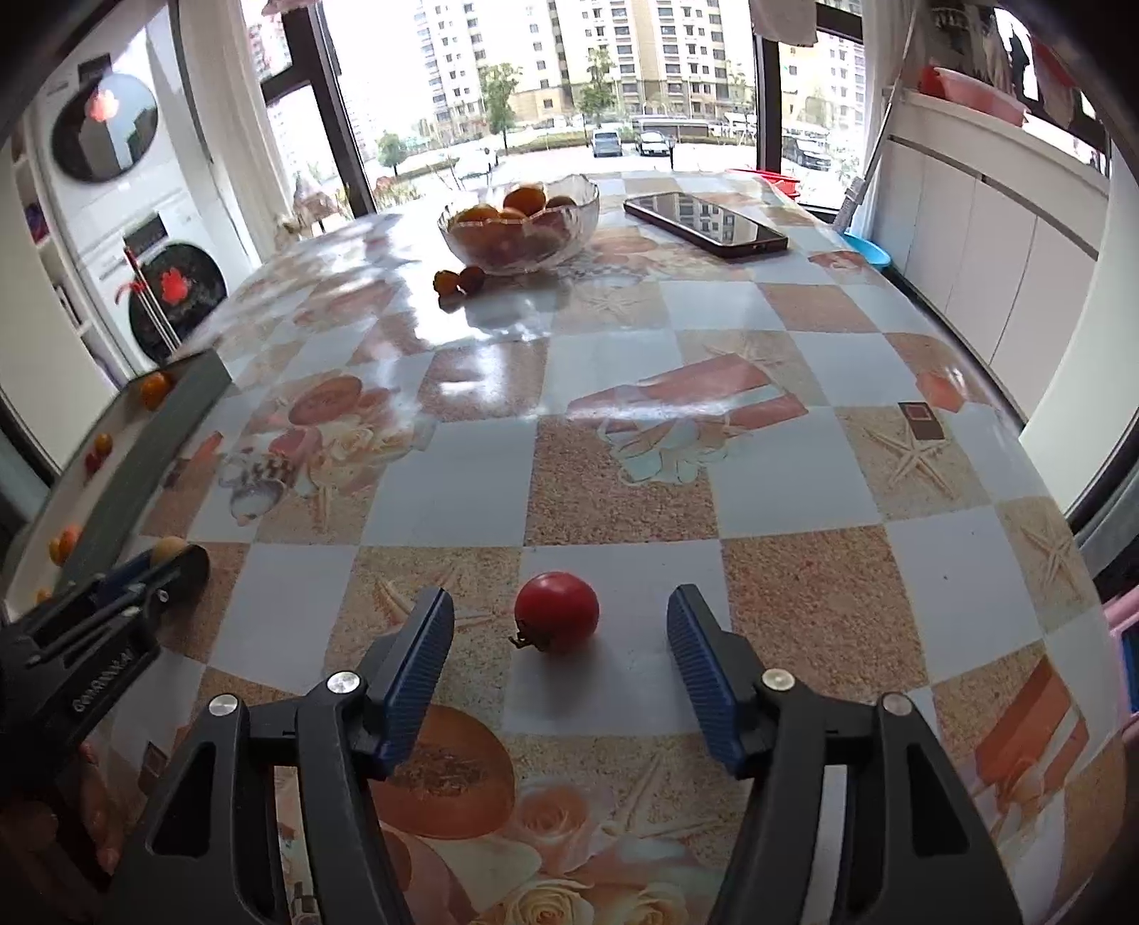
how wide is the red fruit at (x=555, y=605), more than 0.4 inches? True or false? True.
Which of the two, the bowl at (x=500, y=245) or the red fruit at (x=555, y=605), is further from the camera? The bowl.
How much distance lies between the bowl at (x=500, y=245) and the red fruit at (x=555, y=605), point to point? Approx. 0.245 meters.
